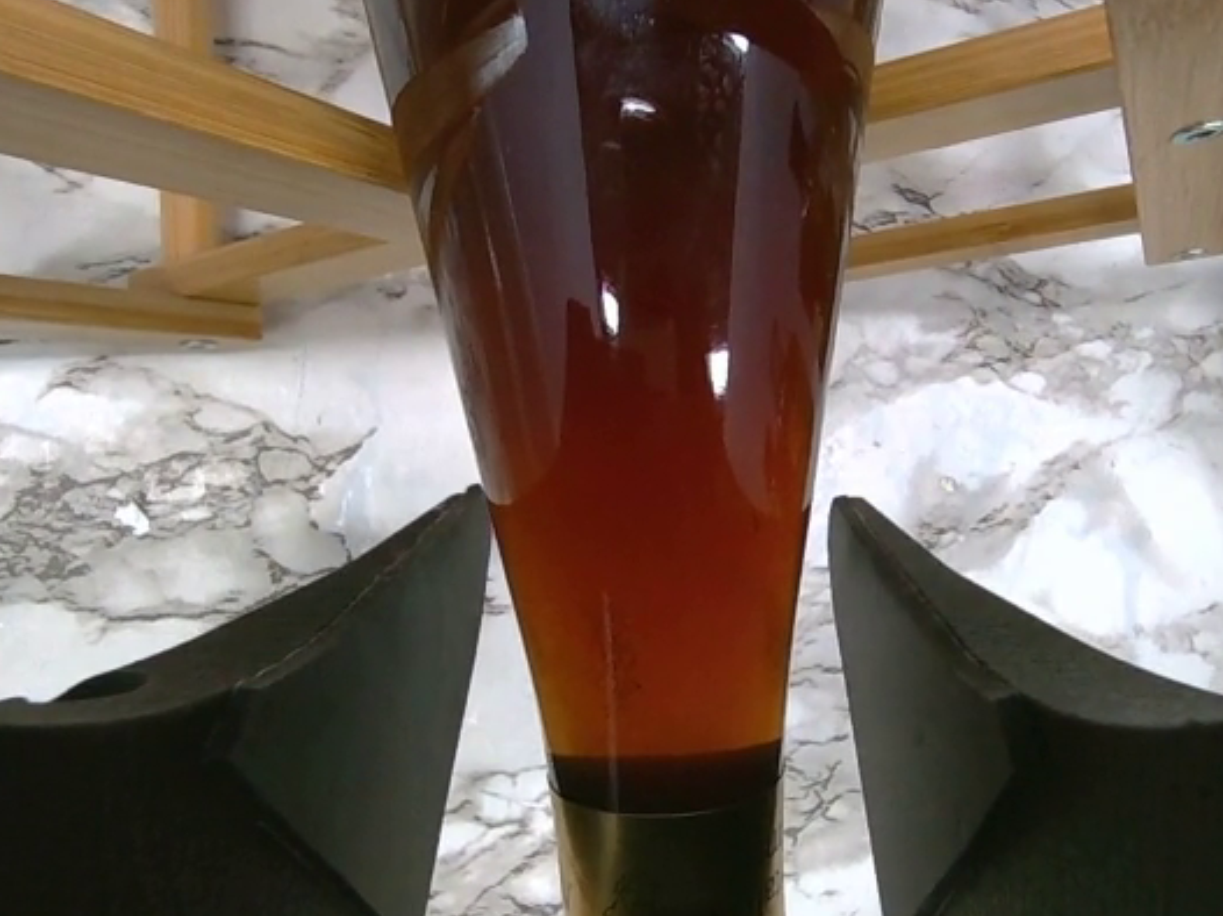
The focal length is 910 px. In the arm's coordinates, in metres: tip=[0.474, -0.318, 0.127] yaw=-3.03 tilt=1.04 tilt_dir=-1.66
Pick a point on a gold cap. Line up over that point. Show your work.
Gold cap: at (677, 879)
Spot straight below the gripper: (657, 517)
Error right in the image ≈ -0.009 m, after correcting for the viewing angle (in raw pixels, the point is right of the landing spot)
Error up in the image ≈ -0.043 m
Image right, in the arm's axes = (cos(yaw), sin(yaw)) = (cos(-3.03), sin(-3.03)) = (-0.994, -0.111)
Image up, in the arm's axes = (-sin(yaw), cos(yaw)) = (0.111, -0.994)
Move = error right × image right + error up × image up = -0.009 × (-0.994, -0.111) + (-0.043) × (0.111, -0.994) = (0.004, 0.044) m
Target = tip + move = (0.474, -0.318) + (0.004, 0.044) = (0.478, -0.274) m
Distance to move = √(0.004² + 0.044²) = 0.044 m
Lined up to begin with (within 0.02 m)? 0.044 ≥ 0.02, so no
